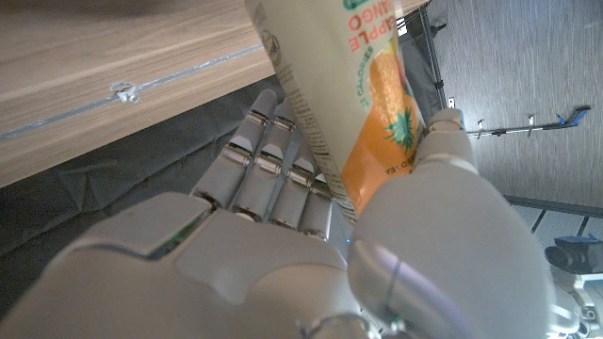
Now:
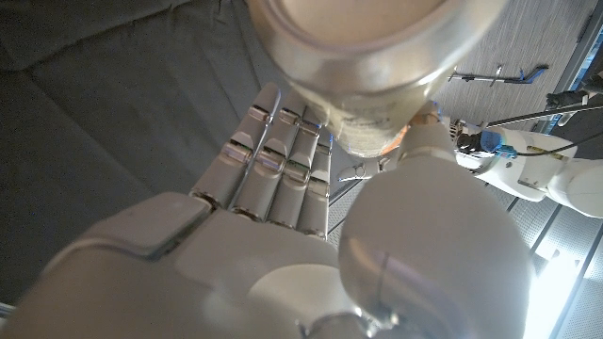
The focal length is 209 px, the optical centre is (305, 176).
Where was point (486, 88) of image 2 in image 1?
[525, 139]
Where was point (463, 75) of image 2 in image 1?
[492, 131]
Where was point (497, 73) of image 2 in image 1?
[531, 123]
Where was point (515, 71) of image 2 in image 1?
[551, 117]
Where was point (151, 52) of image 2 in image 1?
[198, 175]
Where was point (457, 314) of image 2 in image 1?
moved
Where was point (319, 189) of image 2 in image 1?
moved
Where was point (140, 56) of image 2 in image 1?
[190, 179]
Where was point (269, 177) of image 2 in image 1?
moved
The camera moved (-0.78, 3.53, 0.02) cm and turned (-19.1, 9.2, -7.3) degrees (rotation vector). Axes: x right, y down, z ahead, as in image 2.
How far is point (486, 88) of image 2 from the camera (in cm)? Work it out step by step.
Same point in image 1: (525, 139)
Lens distortion: small, but non-square pixels can throw off triangulation
Estimated depth ≈ 151.9 cm
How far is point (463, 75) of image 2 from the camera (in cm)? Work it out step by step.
Same point in image 1: (492, 131)
Lens distortion: small, but non-square pixels can throw off triangulation
Estimated depth ≈ 158.8 cm
